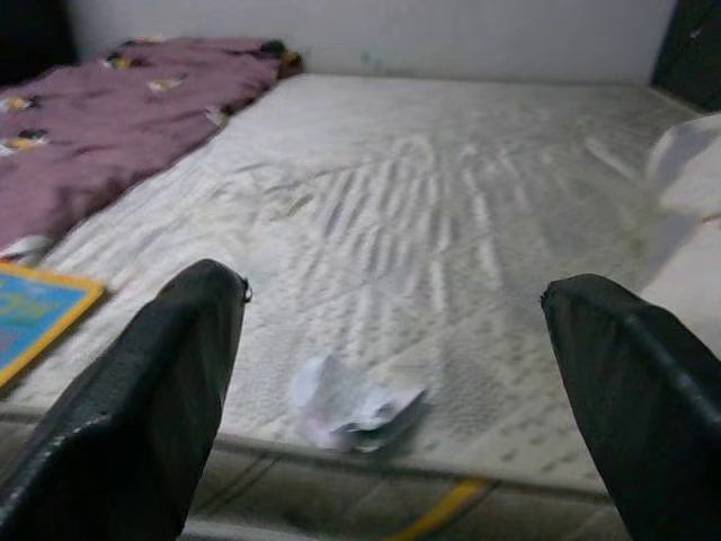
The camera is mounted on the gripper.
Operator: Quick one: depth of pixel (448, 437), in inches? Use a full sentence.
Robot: The depth of pixel (448, 437) is 13.2 in.
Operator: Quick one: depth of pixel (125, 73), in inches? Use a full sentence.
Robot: The depth of pixel (125, 73) is 48.9 in.
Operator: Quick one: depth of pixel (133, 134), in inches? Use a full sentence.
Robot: The depth of pixel (133, 134) is 33.1 in.
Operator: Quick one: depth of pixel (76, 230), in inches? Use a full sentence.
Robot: The depth of pixel (76, 230) is 23.3 in.
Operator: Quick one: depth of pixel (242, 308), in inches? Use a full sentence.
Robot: The depth of pixel (242, 308) is 4.0 in.
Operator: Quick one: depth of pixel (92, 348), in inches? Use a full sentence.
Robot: The depth of pixel (92, 348) is 16.1 in.
